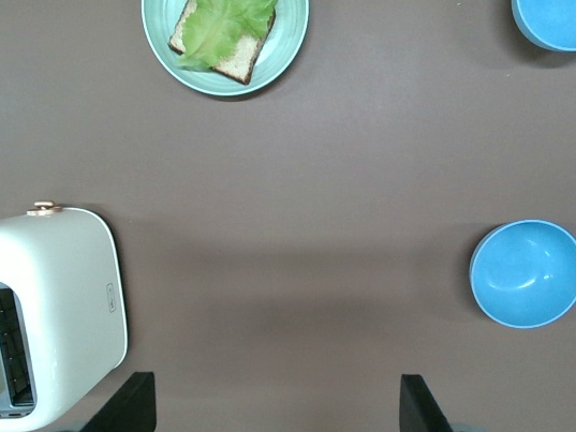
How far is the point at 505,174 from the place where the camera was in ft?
1.688

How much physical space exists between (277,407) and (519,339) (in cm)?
35.1

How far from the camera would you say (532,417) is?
559 mm

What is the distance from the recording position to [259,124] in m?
0.534

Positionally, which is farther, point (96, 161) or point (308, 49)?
point (96, 161)

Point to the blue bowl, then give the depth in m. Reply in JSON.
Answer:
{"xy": [528, 274], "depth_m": 0.524}

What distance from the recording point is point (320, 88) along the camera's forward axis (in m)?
0.520

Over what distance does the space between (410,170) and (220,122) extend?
9.84 inches

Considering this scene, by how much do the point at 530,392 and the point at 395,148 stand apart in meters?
0.390

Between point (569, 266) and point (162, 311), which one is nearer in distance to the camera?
point (569, 266)

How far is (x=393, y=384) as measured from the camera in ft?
1.872

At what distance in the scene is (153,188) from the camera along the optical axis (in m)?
0.559

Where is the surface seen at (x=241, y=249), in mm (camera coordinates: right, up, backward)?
(-62, -45, -561)

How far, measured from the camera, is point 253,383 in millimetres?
590

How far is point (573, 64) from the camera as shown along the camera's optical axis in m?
0.488

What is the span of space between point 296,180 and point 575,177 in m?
0.353

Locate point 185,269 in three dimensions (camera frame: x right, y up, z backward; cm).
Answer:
(-14.0, -7.3, -57.2)

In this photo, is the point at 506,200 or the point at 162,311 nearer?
the point at 506,200
